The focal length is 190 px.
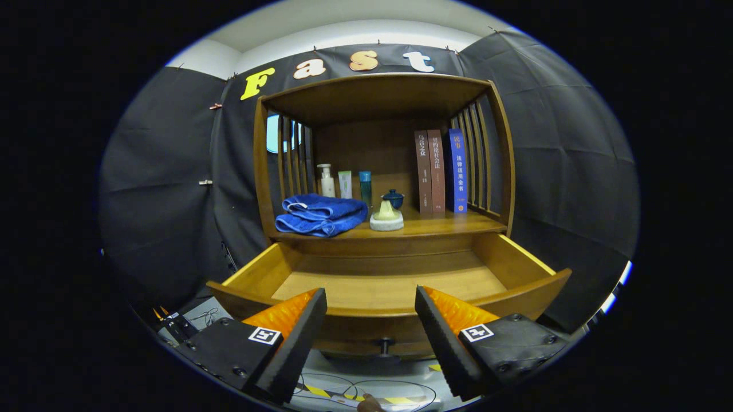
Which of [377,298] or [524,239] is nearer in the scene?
[377,298]

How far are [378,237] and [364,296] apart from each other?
0.136 metres

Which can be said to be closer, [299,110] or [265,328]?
[265,328]

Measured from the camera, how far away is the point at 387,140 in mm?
629

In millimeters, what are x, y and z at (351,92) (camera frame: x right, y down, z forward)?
(-45, -331, 355)

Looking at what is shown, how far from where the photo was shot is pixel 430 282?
13.80 inches

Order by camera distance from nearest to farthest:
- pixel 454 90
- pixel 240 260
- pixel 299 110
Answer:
pixel 454 90, pixel 299 110, pixel 240 260

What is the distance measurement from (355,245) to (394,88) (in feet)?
1.512

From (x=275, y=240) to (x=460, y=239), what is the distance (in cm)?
44.9

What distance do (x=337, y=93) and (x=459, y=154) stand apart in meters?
0.364

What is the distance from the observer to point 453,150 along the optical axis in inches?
17.65

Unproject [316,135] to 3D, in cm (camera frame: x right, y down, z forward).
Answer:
(-20.9, -34.8, 64.6)

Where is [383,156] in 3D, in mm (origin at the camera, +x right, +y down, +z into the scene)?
(47, -237, 647)

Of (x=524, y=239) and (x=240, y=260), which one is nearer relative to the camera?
(x=524, y=239)

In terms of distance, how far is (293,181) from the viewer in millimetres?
507

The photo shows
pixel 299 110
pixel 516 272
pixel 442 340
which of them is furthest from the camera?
pixel 299 110

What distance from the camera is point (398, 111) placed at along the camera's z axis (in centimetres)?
52.1

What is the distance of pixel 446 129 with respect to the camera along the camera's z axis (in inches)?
23.43

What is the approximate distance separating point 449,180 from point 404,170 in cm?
19.8

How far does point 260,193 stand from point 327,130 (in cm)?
43.0

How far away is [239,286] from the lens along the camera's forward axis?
22.9 centimetres

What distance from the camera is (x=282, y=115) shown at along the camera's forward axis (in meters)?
0.415

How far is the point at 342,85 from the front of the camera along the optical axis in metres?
0.311
